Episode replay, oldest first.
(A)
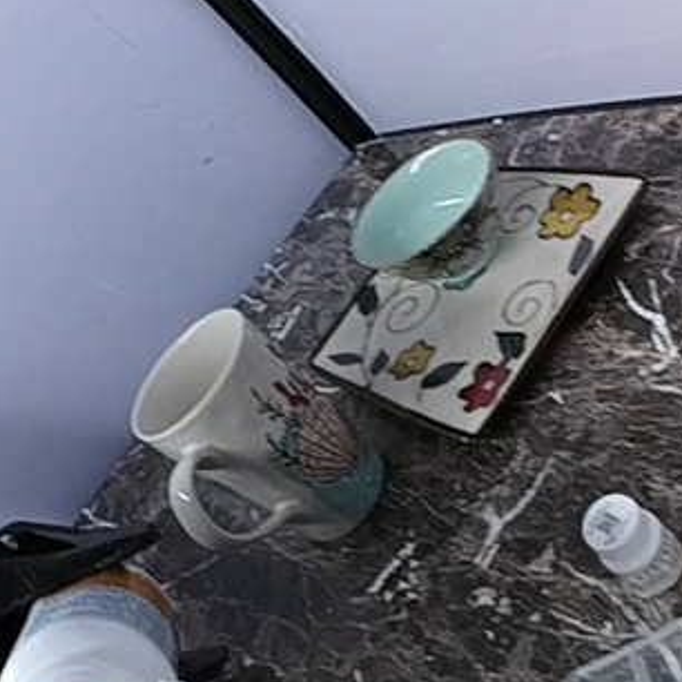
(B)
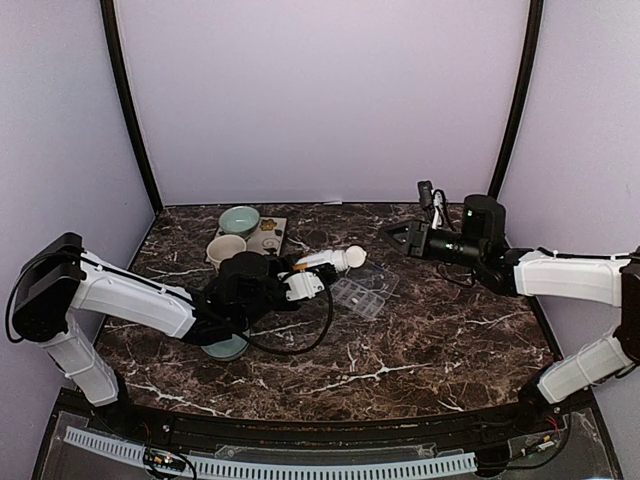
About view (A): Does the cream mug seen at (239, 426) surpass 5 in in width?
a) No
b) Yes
b)

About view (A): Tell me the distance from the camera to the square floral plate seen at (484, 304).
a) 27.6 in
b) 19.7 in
b)

